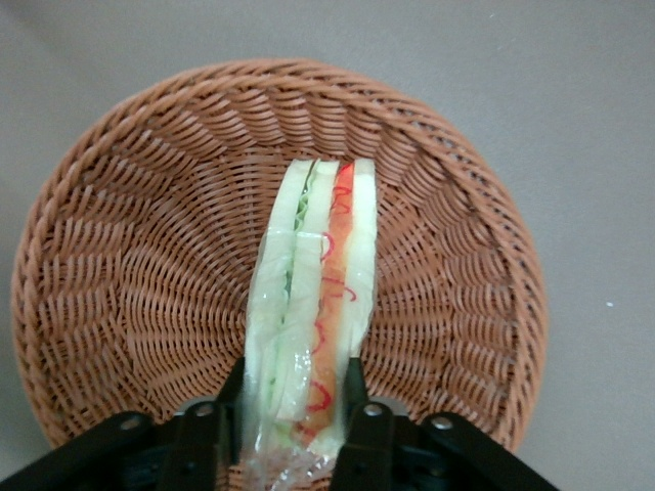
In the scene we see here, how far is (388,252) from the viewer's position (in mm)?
243

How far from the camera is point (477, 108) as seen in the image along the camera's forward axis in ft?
0.798

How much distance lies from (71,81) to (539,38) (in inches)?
11.54

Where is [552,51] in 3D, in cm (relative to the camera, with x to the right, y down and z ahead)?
(13.3, -11.9, 23.6)

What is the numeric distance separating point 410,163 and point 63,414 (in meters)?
0.249

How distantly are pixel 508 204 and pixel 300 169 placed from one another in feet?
0.343

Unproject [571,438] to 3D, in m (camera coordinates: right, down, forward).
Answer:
(0.166, 0.129, 0.271)

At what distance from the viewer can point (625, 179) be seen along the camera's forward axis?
0.245 metres

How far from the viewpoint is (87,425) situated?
0.794ft

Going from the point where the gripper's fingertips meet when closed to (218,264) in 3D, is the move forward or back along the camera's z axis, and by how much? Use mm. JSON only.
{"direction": "forward", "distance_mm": 89}

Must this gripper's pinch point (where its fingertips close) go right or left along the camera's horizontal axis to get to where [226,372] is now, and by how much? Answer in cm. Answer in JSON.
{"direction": "left", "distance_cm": 5.7}

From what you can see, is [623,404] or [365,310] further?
[623,404]

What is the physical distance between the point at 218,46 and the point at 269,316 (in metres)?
0.183

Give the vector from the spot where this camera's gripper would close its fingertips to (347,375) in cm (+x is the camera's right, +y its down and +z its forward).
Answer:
(1.8, -0.8, -2.1)

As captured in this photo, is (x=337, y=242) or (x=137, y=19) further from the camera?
(x=137, y=19)

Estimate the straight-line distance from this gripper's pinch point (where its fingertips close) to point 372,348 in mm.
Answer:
95

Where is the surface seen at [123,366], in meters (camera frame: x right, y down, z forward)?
(-0.139, 0.078, 0.266)

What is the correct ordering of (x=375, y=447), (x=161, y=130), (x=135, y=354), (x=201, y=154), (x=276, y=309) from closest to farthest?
1. (x=375, y=447)
2. (x=276, y=309)
3. (x=161, y=130)
4. (x=201, y=154)
5. (x=135, y=354)

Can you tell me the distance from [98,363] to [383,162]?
219 millimetres

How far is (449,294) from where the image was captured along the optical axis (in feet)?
0.814

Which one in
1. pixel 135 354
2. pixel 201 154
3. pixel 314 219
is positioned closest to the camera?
pixel 314 219

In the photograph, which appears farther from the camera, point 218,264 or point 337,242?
point 218,264

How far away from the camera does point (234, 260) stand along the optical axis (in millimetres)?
251

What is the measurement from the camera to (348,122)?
210 millimetres

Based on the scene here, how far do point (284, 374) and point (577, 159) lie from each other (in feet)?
0.726

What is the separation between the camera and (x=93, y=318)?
0.252 metres

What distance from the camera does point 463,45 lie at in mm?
238
